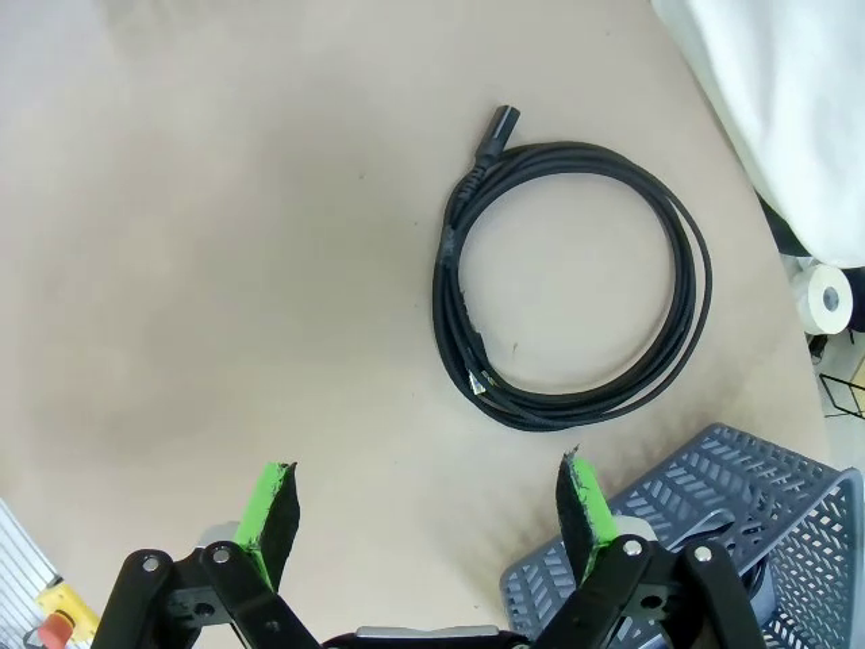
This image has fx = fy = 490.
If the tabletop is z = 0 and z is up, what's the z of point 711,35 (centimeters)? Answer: 3.7 cm.
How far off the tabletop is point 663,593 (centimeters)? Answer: 19.9 cm.
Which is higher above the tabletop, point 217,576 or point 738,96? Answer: Point 217,576.
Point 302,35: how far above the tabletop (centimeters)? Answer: 0.0 cm.
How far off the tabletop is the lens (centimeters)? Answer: 26.7 cm.
